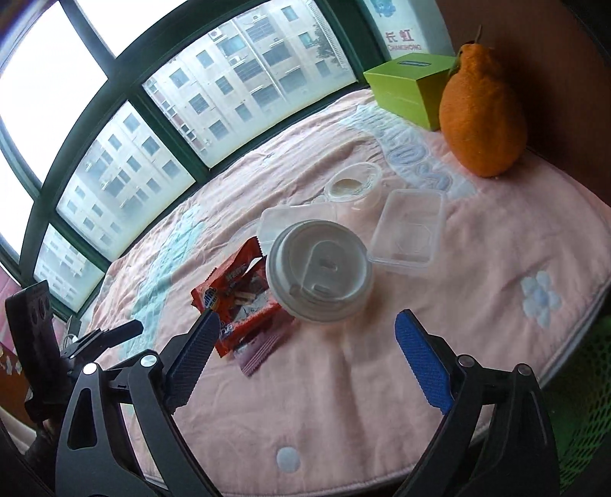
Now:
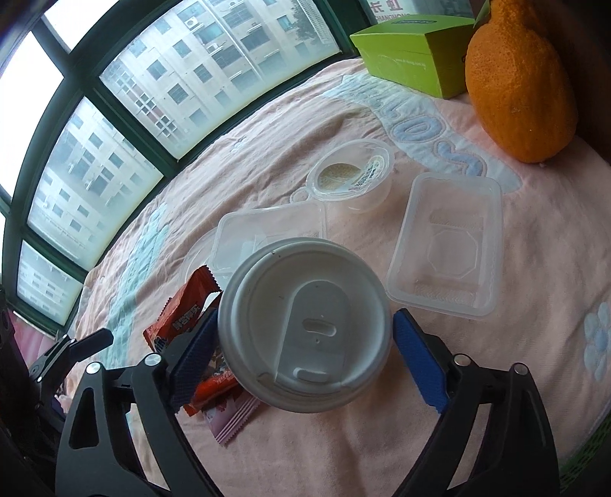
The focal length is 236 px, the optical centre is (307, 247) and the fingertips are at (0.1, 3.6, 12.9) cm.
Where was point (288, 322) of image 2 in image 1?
[309, 260]
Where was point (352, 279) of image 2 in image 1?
[348, 243]
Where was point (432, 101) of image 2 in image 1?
[421, 133]
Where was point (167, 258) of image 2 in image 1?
[205, 246]
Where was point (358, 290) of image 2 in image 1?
[351, 249]
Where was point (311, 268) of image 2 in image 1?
[324, 234]
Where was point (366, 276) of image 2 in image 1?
[357, 243]
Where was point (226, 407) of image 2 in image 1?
[256, 340]
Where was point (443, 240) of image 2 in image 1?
[410, 229]
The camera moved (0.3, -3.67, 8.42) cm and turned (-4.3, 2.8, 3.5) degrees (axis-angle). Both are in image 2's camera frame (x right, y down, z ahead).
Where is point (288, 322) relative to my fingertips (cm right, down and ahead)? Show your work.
Same point in image 1: (309, 260)
Lens distortion: small
Without the rotation = (309, 260) rotated by (4.3, -2.8, -3.5) degrees = (298, 242)
Disparity in y = 242 - 322 = -80 px
Pixels from centre = 242 - 247 = -5 px
Depth = (focal length · move down - pixels from centre · move ahead) / disparity = (236 · (-3.67) - (-5) · 8.42) / (-80) = (-866.12 - (-42.1)) / (-80) = -824.02 / (-80) = 10.3 cm
Right of the camera = (x - centre x) · depth / focal length = (288 - 307) · 10.3 / 236 = -0.8 cm
Down from the camera = (y - centre y) · depth / focal length = (322 - 247) · 10.3 / 236 = 3.3 cm
From the fingertips = (right, down, depth) - fingertips = (-0.8, 3.3, 10.3) - (0.1, 3.6, 12.9) = (-0.9, -0.3, -2.6) cm
Is that point where the fingertips would close? yes
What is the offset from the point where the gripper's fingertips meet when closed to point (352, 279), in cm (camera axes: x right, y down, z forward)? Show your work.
Same point in image 1: (348, 243)
Lens distortion: small
Without the rotation = (348, 243) rotated by (4.3, -2.8, -3.5) degrees = (336, 223)
Disparity in y = 223 - 279 = -56 px
Pixels from centre = 223 - 247 = -24 px
Depth = (focal length · move down - pixels from centre · move ahead) / disparity = (236 · (-3.67) - (-24) · 8.42) / (-56) = (-866.12 - (-202.08)) / (-56) = -664.04 / (-56) = 11.9 cm
Right of the camera = (x - centre x) · depth / focal length = (352 - 307) · 11.9 / 236 = 2.3 cm
Down from the camera = (y - centre y) · depth / focal length = (279 - 247) · 11.9 / 236 = 1.6 cm
From the fingertips = (right, down, depth) - fingertips = (2.3, 1.6, 11.9) - (0.1, 3.6, 12.9) = (2.2, -2.0, -1.0) cm
Is that point where the fingertips would close? no
